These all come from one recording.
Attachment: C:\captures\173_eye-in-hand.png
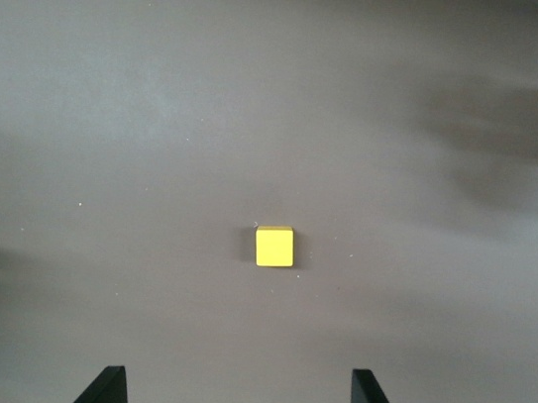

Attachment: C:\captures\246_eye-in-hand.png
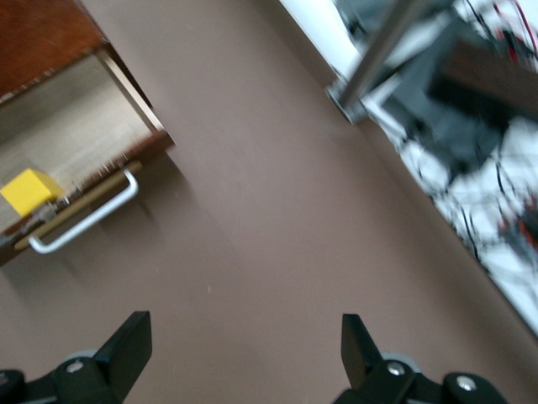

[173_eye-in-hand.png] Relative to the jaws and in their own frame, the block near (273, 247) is two centimetres right, one centimetre up and thirty-six centimetres forward.
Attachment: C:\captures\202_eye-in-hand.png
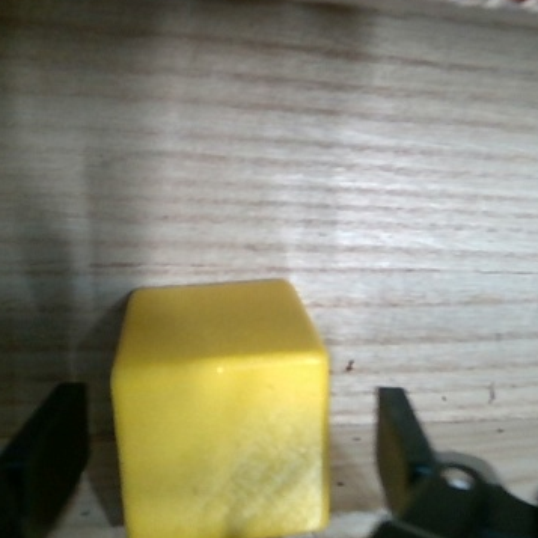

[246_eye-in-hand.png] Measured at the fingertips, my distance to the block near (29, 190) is forty-two centimetres.
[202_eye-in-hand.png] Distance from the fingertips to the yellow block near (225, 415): three centimetres.
